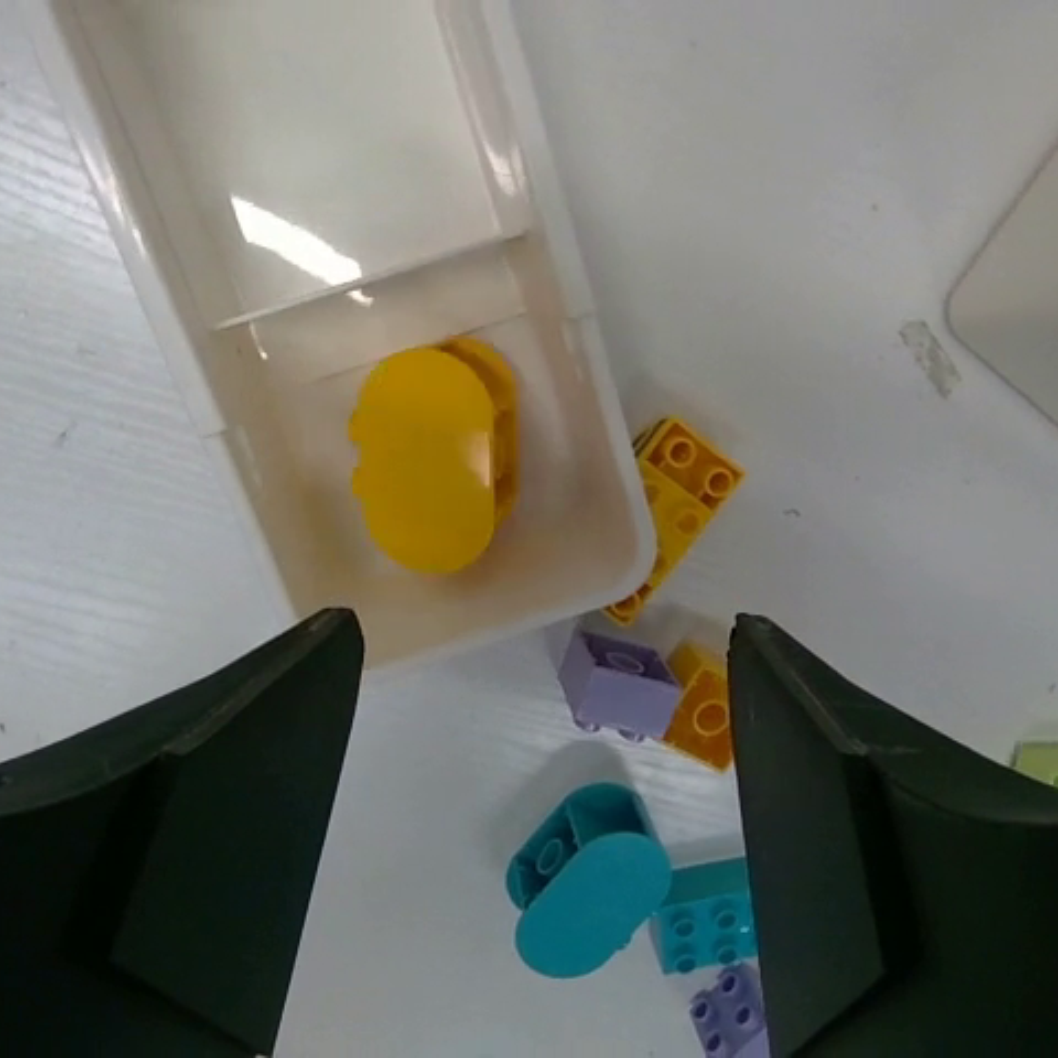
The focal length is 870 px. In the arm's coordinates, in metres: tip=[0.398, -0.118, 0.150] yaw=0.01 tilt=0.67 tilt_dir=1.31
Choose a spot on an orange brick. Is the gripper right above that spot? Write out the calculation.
Orange brick: at (428, 463)
Spot straight below the gripper: (472, 512)
Gap right in the image ≈ -0.012 m
Gap up in the image ≈ 0.014 m
Image right, in the arm's axes = (cos(yaw), sin(yaw)) = (cos(0.01), sin(0.01)) = (1.000, 0.010)
Image up, in the arm's axes = (-sin(yaw), cos(yaw)) = (-0.010, 1.000)
Move = gap right * image right + gap up * image up = -0.012 * (1.000, 0.010) + 0.014 * (-0.010, 1.000) = (-0.012, 0.014) m
Goal = tip + move = (0.398, -0.118) + (-0.012, 0.014) = (0.386, -0.104) m
Distance to move = sqrt((-0.012)^2 + 0.014^2) = 0.018 m
Lined up (within 0.02 m)? 0.018 < 0.02, so yes
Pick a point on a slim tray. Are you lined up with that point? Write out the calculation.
Slim tray: at (333, 111)
Spot straight below the gripper: (472, 512)
Gap right in the image ≈ -0.034 m
Gap up in the image ≈ 0.110 m
Image right, in the arm's axes = (cos(yaw), sin(yaw)) = (cos(0.01), sin(0.01)) = (1.000, 0.010)
Image up, in the arm's axes = (-sin(yaw), cos(yaw)) = (-0.010, 1.000)
Move = gap right * image right + gap up * image up = -0.034 * (1.000, 0.010) + 0.110 * (-0.010, 1.000) = (-0.035, 0.110) m
Goal = tip + move = (0.398, -0.118) + (-0.035, 0.110) = (0.363, -0.008) m
Distance to move = sqrt((-0.035)^2 + 0.110^2) = 0.115 m
Lined up (within 0.02 m)? 0.115 >= 0.02, so no
